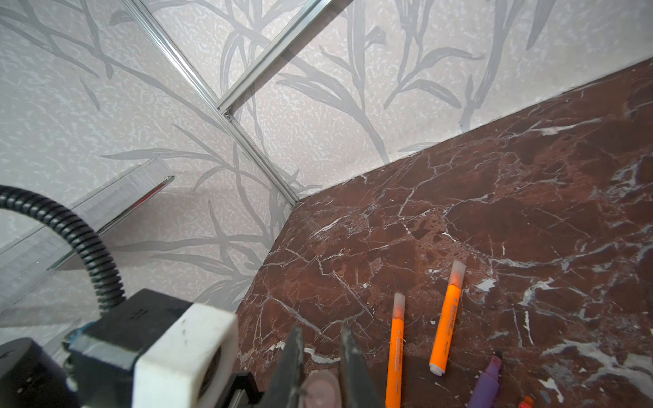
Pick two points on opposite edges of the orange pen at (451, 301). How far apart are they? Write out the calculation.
Actual size ≈ 13.3 cm
Edges: (435, 374), (461, 262)
Size in pixels = √((461 - 435)² + (374 - 262)²) = 115 px
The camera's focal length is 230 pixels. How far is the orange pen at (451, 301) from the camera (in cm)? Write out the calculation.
Depth = focal length · actual size / size in pixels = 230 · 13.3 / 115 = 26.6 cm
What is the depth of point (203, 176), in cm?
68.1
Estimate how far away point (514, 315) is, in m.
0.25
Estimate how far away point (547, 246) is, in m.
0.27
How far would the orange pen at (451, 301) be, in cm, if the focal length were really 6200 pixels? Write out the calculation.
Depth = focal length · actual size / size in pixels = 6200 · 13.3 / 115 = 717.0 cm
